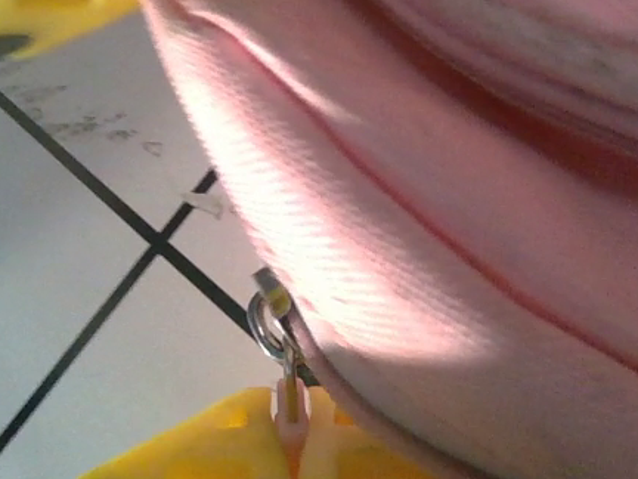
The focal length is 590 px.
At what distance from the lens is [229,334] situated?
14.0 cm

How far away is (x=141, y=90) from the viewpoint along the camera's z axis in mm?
165

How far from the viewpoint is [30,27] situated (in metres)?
0.070

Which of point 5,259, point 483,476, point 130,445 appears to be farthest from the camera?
point 5,259

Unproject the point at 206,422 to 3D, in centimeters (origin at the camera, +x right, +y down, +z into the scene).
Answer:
(-1.5, 2.5, 7.9)

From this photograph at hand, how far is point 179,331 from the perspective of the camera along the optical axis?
144 millimetres

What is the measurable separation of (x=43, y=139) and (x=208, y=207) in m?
0.063

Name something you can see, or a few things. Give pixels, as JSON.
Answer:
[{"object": "metal ring", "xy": [271, 323]}]

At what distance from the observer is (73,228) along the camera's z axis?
0.523 ft

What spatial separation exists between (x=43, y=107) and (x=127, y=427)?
10.0cm

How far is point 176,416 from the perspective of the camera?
139 millimetres

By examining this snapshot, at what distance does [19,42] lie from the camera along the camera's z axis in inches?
2.86

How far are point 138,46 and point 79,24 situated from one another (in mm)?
101

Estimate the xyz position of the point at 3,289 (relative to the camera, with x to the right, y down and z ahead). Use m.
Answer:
(-0.090, 0.014, 0.160)

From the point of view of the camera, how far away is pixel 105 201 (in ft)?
0.521

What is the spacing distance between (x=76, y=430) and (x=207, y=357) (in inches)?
1.55

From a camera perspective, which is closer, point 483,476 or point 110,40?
point 483,476
